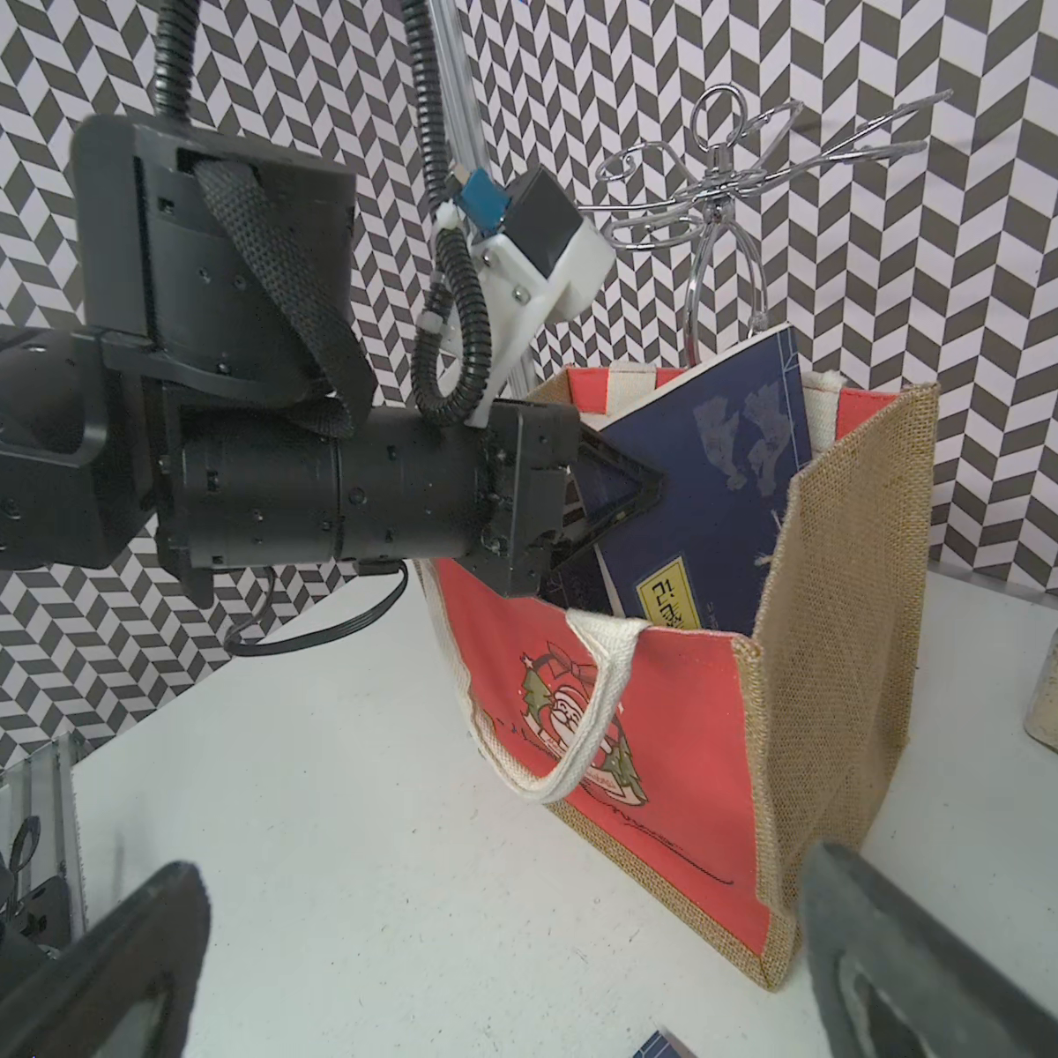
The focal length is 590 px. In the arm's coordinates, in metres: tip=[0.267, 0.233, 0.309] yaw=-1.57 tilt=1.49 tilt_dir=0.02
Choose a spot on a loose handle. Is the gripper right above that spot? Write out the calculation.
Loose handle: at (599, 698)
Where the gripper would land: below the picture
Gap right in the picture: about 0.036 m
Gap up in the picture: about 0.110 m
Picture right, in the arm's axes = (cos(yaw), sin(yaw)) = (cos(-1.57), sin(-1.57)) = (0.001, -1.000)
Picture up, in the arm's axes = (-sin(yaw), cos(yaw)) = (1.000, 0.001)
Move = gap right * picture right + gap up * picture up = 0.036 * (0.001, -1.000) + 0.110 * (1.000, 0.001) = (0.110, -0.036) m
Target = tip + move = (0.267, 0.233) + (0.110, -0.036) = (0.377, 0.197) m
Distance to move = sqrt(0.110^2 + (-0.036)^2) = 0.116 m
Lined up (within 0.02 m)? 0.116 >= 0.02, so no
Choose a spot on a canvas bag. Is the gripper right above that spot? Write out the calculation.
Canvas bag: at (674, 733)
Where the gripper would land: below the picture
Gap right in the picture: about 0.065 m
Gap up in the picture: about 0.121 m
Picture right, in the arm's axes = (cos(yaw), sin(yaw)) = (cos(-1.57), sin(-1.57)) = (0.001, -1.000)
Picture up, in the arm's axes = (-sin(yaw), cos(yaw)) = (1.000, 0.001)
Move = gap right * picture right + gap up * picture up = 0.065 * (0.001, -1.000) + 0.121 * (1.000, 0.001) = (0.121, -0.065) m
Target = tip + move = (0.267, 0.233) + (0.121, -0.065) = (0.388, 0.168) m
Distance to move = sqrt(0.121^2 + (-0.065)^2) = 0.137 m
Lined up (within 0.02 m)? 0.137 >= 0.02, so no
